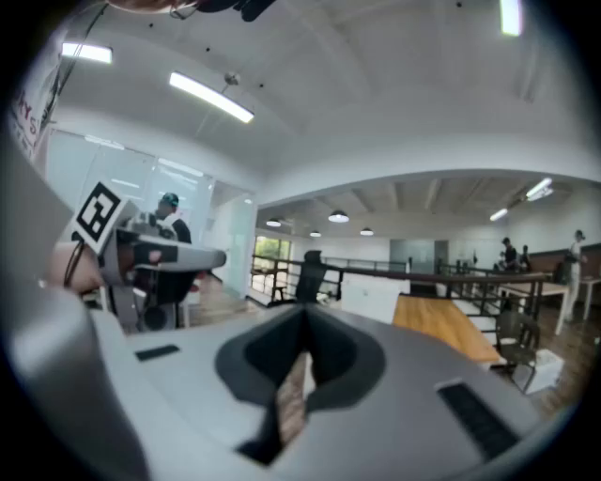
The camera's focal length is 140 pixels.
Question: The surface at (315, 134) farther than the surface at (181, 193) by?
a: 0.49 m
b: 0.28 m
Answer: a: 0.49 m

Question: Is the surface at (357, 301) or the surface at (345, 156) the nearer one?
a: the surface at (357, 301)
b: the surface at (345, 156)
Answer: a: the surface at (357, 301)

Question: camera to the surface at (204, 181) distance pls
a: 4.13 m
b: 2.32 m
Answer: b: 2.32 m

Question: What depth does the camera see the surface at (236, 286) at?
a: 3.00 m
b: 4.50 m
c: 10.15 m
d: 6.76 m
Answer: a: 3.00 m

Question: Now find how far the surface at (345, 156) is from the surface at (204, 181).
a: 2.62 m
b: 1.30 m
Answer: a: 2.62 m

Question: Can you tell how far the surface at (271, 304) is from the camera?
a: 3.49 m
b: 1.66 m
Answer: b: 1.66 m

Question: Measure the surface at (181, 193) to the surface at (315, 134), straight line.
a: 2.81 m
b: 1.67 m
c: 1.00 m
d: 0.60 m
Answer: a: 2.81 m

